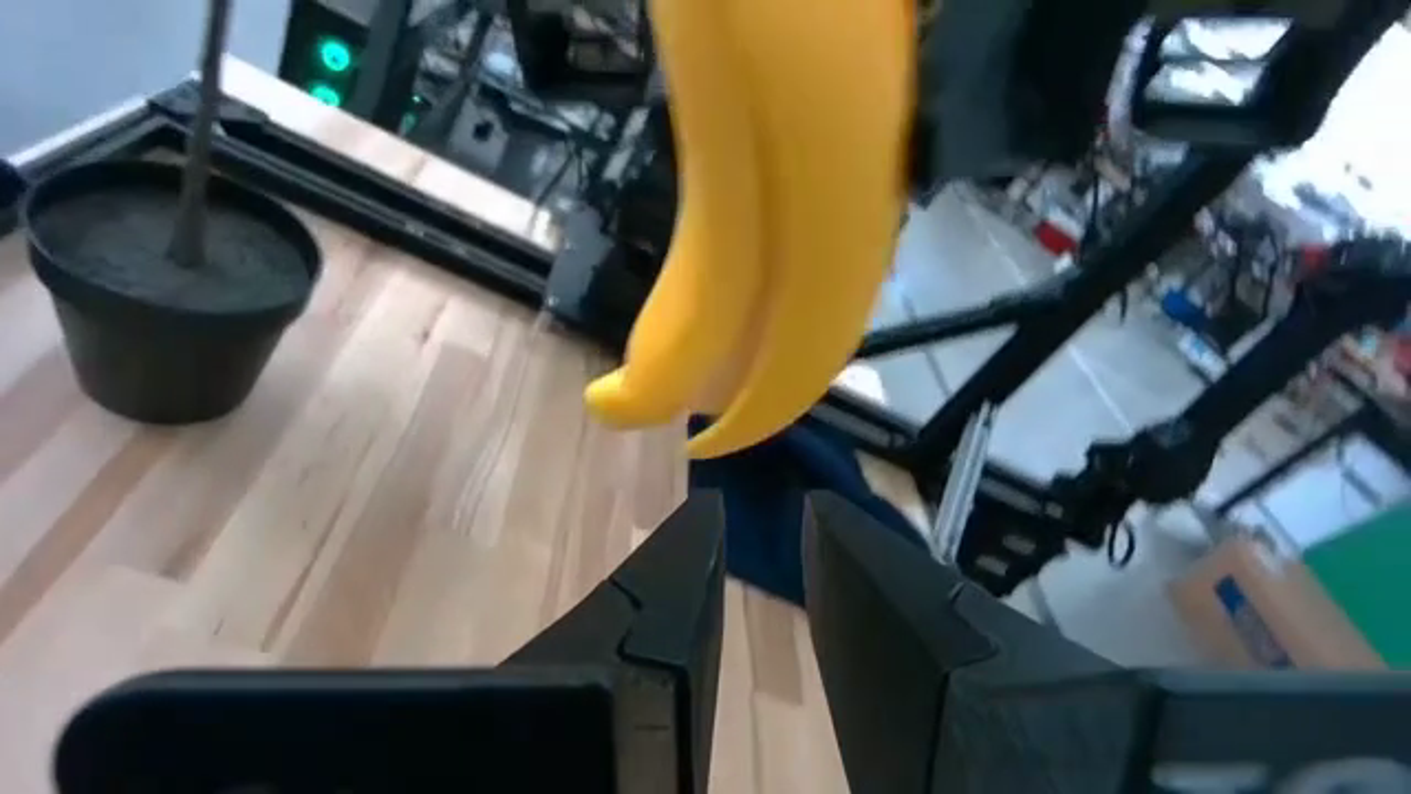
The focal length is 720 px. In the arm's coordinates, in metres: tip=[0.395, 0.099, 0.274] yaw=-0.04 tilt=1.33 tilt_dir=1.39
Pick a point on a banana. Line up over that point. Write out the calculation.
Banana: at (777, 195)
Spot straight below the gripper: below the picture
Offset right in the picture ≈ -0.024 m
Offset up in the picture ≈ 0.010 m
Picture right, in the arm's axes = (cos(yaw), sin(yaw)) = (cos(-0.04), sin(-0.04)) = (0.999, -0.040)
Picture up, in the arm's axes = (-sin(yaw), cos(yaw)) = (0.040, 0.999)
Move = offset right × picture right + offset up × picture up = -0.024 × (0.999, -0.040) + 0.010 × (0.040, 0.999) = (-0.024, 0.011) m
Goal = tip + move = (0.395, 0.099) + (-0.024, 0.011) = (0.371, 0.110) m
Distance to move = √((-0.024)² + 0.011²) = 0.026 m
Lined up already (within 0.02 m)? 0.026 ≥ 0.02, so no
